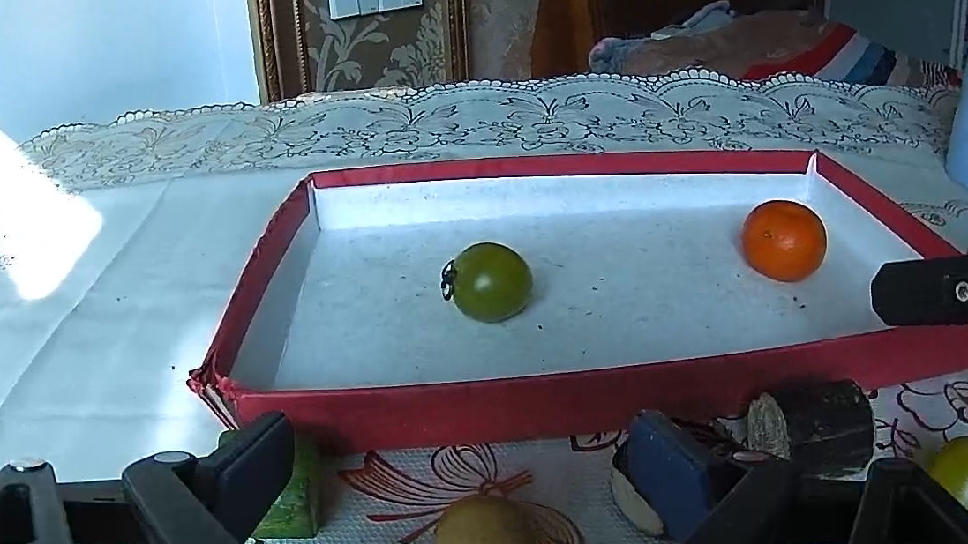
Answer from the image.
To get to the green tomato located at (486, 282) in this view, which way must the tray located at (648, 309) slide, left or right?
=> left
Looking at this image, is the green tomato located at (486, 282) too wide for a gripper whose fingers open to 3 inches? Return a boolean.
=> false
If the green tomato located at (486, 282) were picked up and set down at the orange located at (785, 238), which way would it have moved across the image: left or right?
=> right
